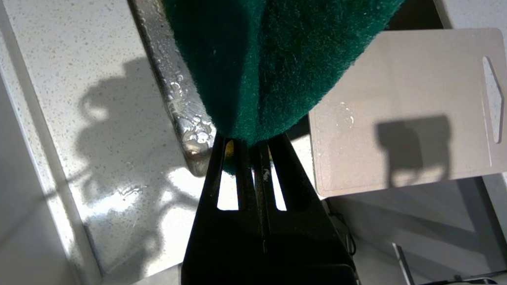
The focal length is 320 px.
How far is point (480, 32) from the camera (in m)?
0.48
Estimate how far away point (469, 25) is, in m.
0.48
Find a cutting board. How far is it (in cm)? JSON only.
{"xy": [413, 107], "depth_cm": 44.3}
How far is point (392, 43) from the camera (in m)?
0.45
